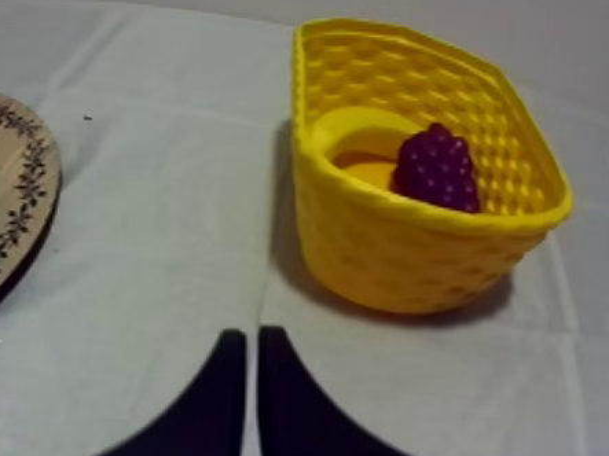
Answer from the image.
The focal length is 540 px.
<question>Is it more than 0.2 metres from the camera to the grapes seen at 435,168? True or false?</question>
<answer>True</answer>
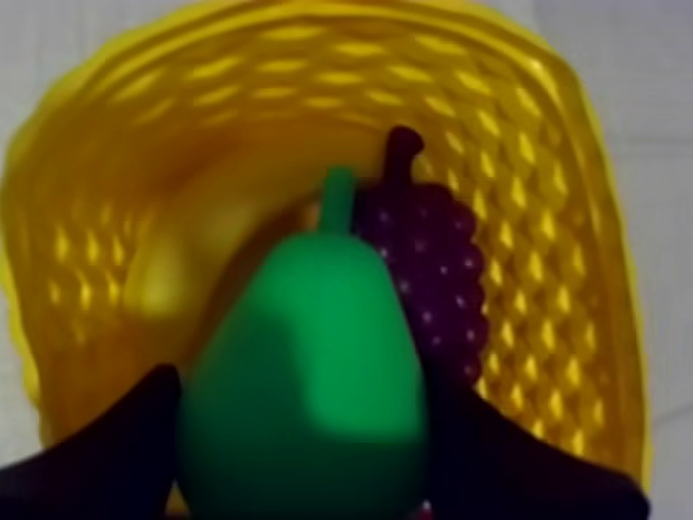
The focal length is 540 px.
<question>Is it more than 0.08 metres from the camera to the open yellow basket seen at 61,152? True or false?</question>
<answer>True</answer>
